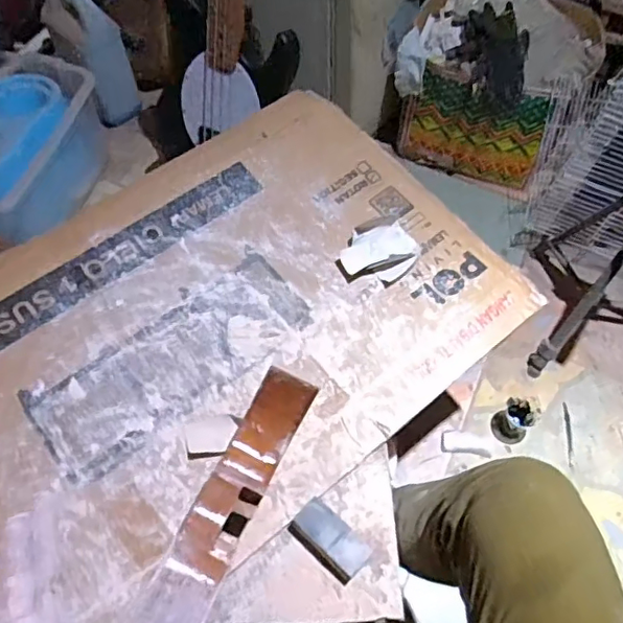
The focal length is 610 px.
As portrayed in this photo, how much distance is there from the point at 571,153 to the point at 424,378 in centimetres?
72.9

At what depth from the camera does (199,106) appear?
1.19 meters

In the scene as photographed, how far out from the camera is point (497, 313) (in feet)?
2.67

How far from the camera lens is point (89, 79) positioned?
1357mm

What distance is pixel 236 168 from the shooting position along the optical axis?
91.3cm

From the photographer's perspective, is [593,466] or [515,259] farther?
[515,259]

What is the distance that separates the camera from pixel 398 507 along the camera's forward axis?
724 mm

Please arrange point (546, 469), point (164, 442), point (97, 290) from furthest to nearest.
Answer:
point (97, 290) → point (164, 442) → point (546, 469)

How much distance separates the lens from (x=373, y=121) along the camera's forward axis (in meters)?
1.46

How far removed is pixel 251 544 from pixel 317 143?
591 mm

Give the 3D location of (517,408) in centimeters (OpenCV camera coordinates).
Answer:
(40.1, 18.8, 115.7)

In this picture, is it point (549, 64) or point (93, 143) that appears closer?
point (549, 64)

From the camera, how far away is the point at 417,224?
880mm

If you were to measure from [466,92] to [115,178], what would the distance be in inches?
34.08

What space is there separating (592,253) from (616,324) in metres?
0.17

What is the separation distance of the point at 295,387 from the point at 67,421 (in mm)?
394

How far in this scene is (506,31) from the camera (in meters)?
1.28

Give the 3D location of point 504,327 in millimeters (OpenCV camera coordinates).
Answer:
(259, 22, 803)

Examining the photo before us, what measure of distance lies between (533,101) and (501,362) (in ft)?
1.79

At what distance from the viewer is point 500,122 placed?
51.65 inches

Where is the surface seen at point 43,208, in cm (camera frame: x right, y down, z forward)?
(-58.5, -22.4, 135.9)

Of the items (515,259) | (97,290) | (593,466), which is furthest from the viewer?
(515,259)

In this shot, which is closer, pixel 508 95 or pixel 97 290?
pixel 97 290
